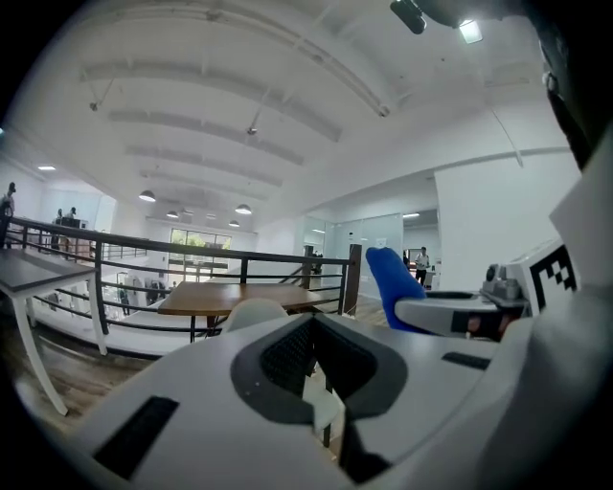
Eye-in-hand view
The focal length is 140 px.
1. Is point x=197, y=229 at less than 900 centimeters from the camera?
yes
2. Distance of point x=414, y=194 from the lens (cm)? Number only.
292
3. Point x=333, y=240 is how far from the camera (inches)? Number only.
202
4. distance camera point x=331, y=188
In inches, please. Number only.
107
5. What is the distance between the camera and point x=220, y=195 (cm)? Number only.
498
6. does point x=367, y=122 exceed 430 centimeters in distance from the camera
no
